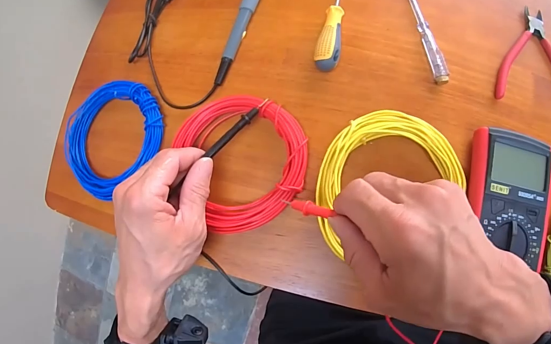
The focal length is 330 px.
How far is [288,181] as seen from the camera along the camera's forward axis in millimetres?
294

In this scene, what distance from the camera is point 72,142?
1.170 feet

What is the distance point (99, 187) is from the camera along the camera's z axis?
335 millimetres

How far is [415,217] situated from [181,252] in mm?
177

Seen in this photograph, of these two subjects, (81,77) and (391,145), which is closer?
(391,145)

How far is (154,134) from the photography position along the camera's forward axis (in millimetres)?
334

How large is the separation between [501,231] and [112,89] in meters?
0.433

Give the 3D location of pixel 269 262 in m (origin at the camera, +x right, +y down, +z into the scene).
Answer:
(-0.006, 0.085, 0.307)

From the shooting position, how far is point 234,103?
31.5cm

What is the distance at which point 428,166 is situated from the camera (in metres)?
0.288

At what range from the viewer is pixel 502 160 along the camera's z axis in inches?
9.54

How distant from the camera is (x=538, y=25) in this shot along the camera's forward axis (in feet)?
0.881

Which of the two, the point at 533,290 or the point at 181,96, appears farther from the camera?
the point at 181,96

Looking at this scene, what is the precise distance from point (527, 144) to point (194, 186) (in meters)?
0.302

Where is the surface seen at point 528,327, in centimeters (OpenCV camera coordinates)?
(15.9, 9.3, 14.5)

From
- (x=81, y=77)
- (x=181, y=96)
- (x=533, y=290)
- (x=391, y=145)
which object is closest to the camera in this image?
(x=533, y=290)

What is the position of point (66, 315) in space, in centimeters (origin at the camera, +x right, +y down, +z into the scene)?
(-91.8, 60.1, 113.1)

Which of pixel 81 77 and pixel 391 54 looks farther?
pixel 81 77

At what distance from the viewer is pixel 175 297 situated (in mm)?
1057

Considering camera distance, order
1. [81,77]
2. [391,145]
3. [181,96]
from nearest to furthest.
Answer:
[391,145] < [181,96] < [81,77]

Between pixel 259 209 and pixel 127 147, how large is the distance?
0.182 meters

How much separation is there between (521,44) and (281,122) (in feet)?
0.928

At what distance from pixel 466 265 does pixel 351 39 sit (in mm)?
249
